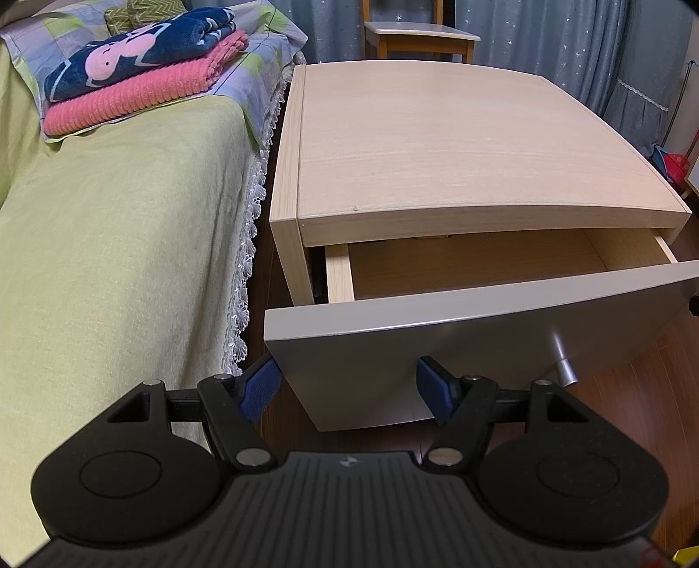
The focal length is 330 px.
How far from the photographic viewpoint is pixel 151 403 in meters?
0.08

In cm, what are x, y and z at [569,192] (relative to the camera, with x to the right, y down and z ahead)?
(13.4, -5.6, 16.1)

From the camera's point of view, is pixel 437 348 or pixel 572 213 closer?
pixel 437 348

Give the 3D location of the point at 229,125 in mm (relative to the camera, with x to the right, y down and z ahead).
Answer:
(-190, -246, 441)

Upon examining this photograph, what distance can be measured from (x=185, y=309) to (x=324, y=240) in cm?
18.7

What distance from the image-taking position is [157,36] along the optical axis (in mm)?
414

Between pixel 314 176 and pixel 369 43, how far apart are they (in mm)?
1111

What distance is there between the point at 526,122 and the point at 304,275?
21.8cm

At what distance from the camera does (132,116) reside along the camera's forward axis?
48.2 cm

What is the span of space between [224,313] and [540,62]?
1.67 m

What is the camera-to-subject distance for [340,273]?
0.579ft

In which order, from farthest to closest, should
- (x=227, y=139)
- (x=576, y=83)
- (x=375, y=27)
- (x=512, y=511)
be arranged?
(x=576, y=83), (x=375, y=27), (x=227, y=139), (x=512, y=511)

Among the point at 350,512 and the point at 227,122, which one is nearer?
the point at 350,512

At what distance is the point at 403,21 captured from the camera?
1017 mm

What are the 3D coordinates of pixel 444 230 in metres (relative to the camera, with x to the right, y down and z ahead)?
(0.049, -0.027, 0.163)

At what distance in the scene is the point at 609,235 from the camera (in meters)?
0.26

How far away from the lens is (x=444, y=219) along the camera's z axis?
15.7 cm

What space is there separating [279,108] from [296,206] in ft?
2.59

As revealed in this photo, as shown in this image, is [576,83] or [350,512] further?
[576,83]

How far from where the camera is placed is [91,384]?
0.16 m

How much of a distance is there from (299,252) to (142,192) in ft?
0.74

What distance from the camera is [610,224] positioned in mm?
167

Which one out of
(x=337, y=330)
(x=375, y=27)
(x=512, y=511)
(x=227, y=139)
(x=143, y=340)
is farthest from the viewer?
(x=375, y=27)
